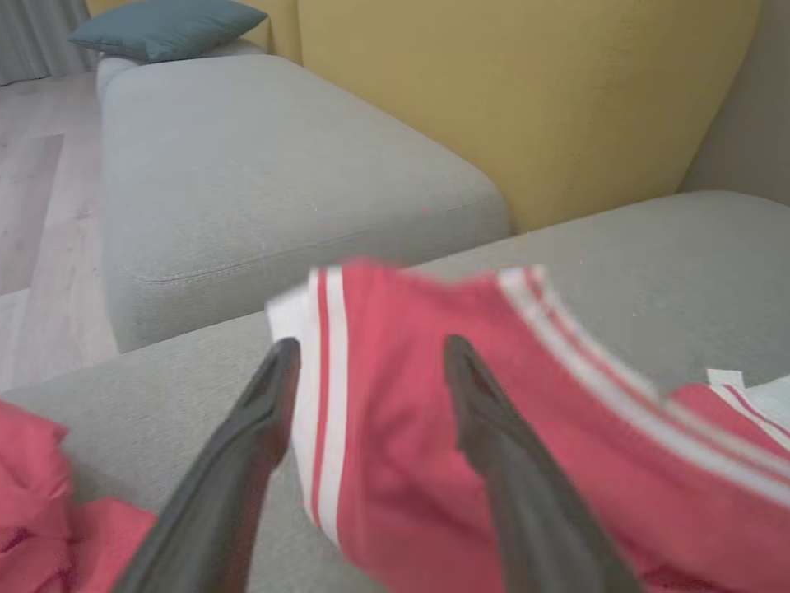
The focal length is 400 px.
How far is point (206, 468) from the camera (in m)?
0.066
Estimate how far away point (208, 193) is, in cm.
51.1
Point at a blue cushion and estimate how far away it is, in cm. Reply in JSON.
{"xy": [168, 25], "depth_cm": 117.8}
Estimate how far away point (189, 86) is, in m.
0.906
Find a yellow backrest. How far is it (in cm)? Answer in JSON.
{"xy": [518, 99], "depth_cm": 57.8}
